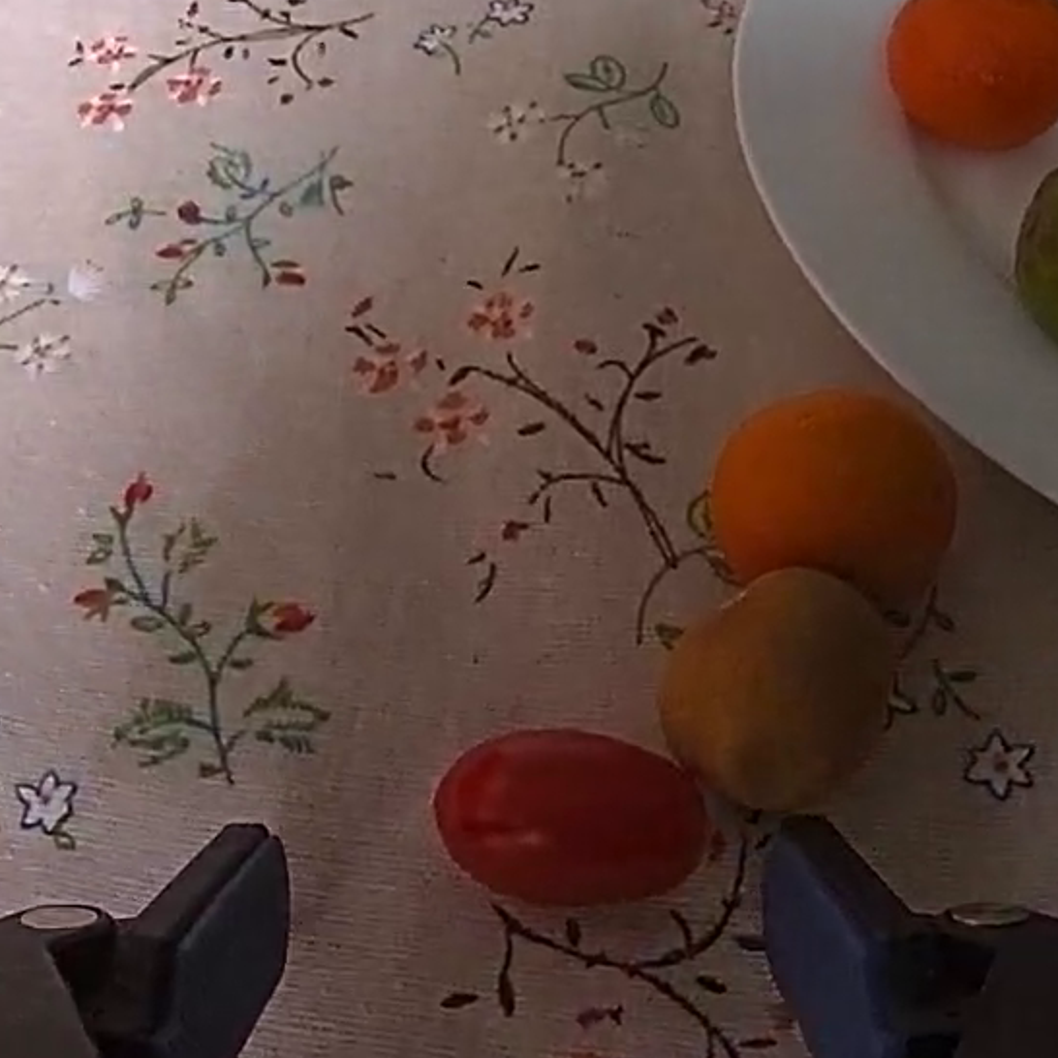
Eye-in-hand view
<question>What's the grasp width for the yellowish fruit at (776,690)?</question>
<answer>Something like 2.9 centimetres.</answer>
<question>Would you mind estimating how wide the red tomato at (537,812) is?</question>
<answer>About 2.0 centimetres, judging by the image.</answer>
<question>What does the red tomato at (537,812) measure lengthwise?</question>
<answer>3.1 centimetres or so.</answer>
